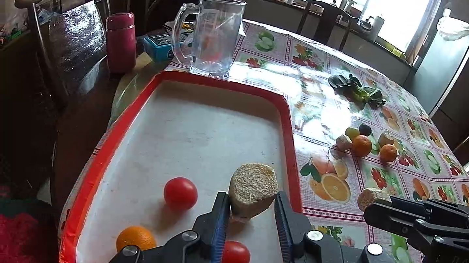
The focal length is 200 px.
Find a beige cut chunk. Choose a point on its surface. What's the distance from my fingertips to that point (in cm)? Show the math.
Where the fingertips would meet: at (250, 198), depth: about 13.1 cm
Beige cut chunk: at (253, 190), depth: about 10.8 cm
Forward = object depth - fingertip depth = 10.8 - 13.1 = -2.3 cm
Right of the fingertips: about 0.1 cm
Down from the fingertips: about -1.1 cm
Distance = sqrt(forward^2 + right^2 + down^2) = sqrt((-2.3)^2 + 0.1^2 + (-1.1)^2) = 2.6 cm
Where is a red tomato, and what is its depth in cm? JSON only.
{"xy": [180, 193], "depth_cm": 16.5}
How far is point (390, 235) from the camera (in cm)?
21.1
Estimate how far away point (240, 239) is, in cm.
17.5
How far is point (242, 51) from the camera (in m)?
0.44
